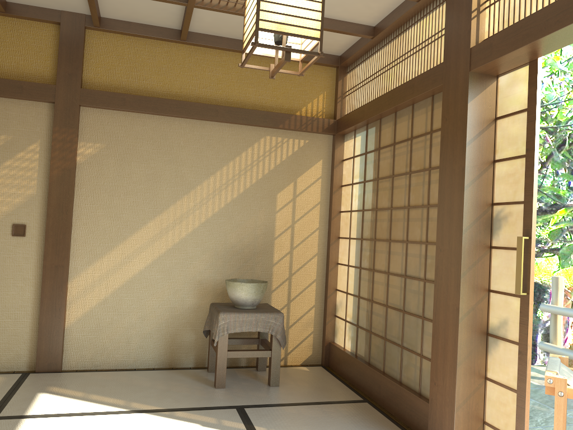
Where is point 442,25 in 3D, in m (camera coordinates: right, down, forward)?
(1.04, -1.26, 3.31)

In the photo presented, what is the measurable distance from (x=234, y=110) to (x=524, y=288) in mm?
2919

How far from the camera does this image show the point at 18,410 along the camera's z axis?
321 centimetres

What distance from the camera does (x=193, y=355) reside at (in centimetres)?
446

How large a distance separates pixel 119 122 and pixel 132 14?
0.90 m

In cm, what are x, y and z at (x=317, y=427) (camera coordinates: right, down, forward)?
(20, 137, 320)

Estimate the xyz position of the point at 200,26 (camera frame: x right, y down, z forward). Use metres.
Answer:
(-0.75, -1.64, 4.31)

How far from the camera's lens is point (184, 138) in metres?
4.48

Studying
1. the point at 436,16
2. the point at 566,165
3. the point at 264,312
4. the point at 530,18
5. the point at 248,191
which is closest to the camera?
the point at 530,18

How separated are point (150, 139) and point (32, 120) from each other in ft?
3.14

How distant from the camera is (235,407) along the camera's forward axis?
3483mm

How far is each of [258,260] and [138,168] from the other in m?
1.36

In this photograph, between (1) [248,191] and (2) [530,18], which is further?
(1) [248,191]

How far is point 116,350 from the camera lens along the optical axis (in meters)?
4.28

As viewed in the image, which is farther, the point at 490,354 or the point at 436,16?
the point at 436,16

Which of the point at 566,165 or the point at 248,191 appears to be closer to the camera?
the point at 248,191

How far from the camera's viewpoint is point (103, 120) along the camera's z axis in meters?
4.28

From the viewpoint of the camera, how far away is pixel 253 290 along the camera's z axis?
404 centimetres

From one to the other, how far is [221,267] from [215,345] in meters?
0.89

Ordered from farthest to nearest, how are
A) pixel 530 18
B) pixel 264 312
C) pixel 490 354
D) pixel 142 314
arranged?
1. pixel 142 314
2. pixel 264 312
3. pixel 490 354
4. pixel 530 18

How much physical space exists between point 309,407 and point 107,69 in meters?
3.24

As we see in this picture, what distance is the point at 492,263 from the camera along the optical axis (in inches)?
113

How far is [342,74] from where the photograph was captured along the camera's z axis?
15.9ft
